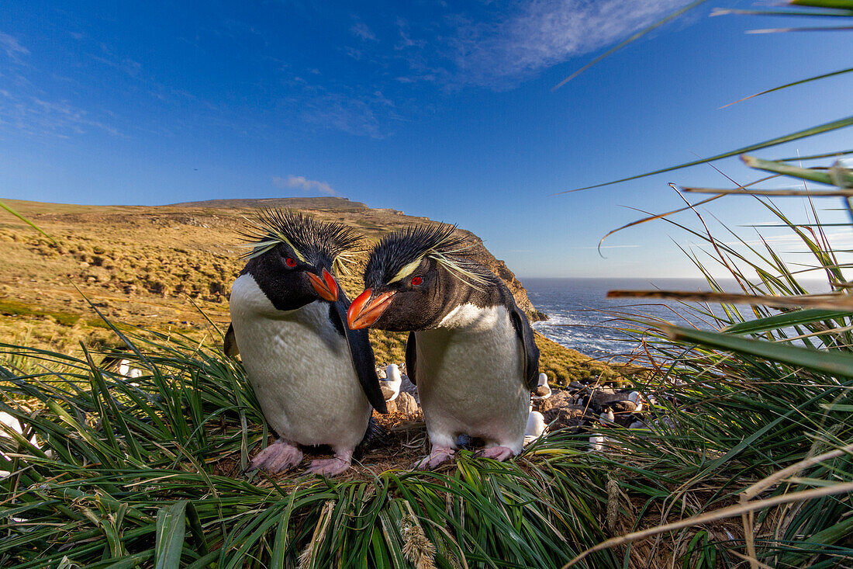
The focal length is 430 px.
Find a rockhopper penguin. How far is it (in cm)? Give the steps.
Position in the image: (303, 341)
Opposite edges: (278, 210), (326, 474)
Size in the image = √((326 - 278)² + (474 - 210)²) = 268 px
Real size ≈ 45.0 cm
Depth = focal length × real size / size in the image = 430 × 45.0 / 268 = 72.2 cm
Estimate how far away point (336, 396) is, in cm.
72.3
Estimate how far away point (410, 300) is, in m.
0.608
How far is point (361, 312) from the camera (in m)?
0.586
